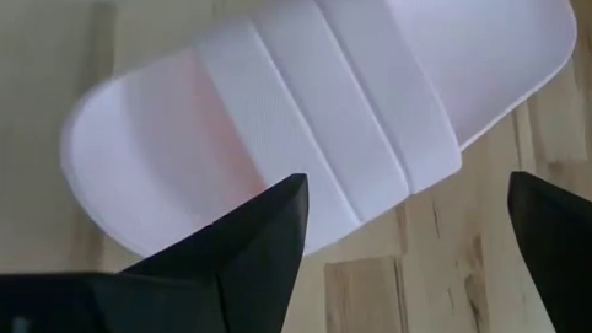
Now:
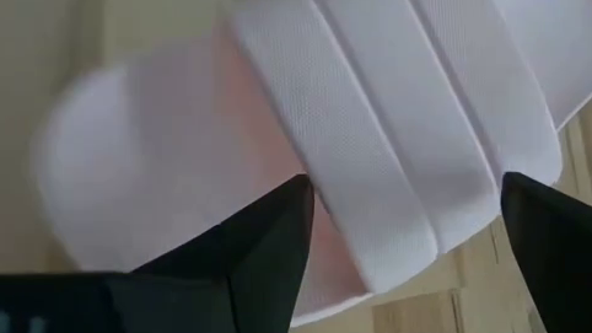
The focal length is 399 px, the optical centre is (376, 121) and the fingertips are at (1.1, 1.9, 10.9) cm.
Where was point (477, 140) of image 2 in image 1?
[388, 144]
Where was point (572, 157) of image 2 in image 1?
[519, 148]
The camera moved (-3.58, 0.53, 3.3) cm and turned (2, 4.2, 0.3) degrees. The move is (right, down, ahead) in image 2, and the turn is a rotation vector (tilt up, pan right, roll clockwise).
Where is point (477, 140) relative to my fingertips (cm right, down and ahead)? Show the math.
In image 1: (388, 144)
Lens distortion: small
Without the rotation = (388, 144) rotated by (-2, -4.2, -0.3) degrees = (359, 158)
Disparity in x = 359 − 477 = -118 px
Pixels from centre = 359 − 376 = -17 px
Depth = (focal length × move right − pixels from centre × move ahead) / disparity = (399 × (-3.58) − (-17) × 3.3) / (-118) = (-1428.42 − (-56.1)) / (-118) = -1372.32 / (-118) = 11.6 cm
Right of the camera = (x − centre x) × depth / focal length = (477 − 376) × 11.6 / 399 = 2.9 cm
Down from the camera = (y − centre y) × depth / focal length = (140 − 121) × 11.6 / 399 = 0.6 cm
From the fingertips = (right, down, depth) − fingertips = (2.9, 0.6, 11.6) − (1.1, 1.9, 10.9) = (1.8, -1.3, 0.7) cm
Between the fingers? maybe
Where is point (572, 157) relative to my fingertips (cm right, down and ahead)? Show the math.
In image 1: (519, 148)
Lens distortion: small
Without the rotation = (519, 148) rotated by (-2, -4.2, -0.3) degrees = (487, 161)
Disparity in x = 487 − 572 = -85 px
Pixels from centre = 487 − 376 = 111 px
Depth = (focal length × move right − pixels from centre × move ahead) / disparity = (399 × (-3.58) − 111 × 3.3) / (-85) = (-1428.42 − 366.3) / (-85) = -1794.72 / (-85) = 21.1 cm
Right of the camera = (x − centre x) × depth / focal length = (572 − 376) × 21.1 / 399 = 10.4 cm
Down from the camera = (y − centre y) × depth / focal length = (157 − 121) × 21.1 / 399 = 1.9 cm
From the fingertips = (right, down, depth) − fingertips = (10.4, 1.9, 21.1) − (1.1, 1.9, 10.9) = (9.3, 0.0, 10.2) cm
Between the fingers? no
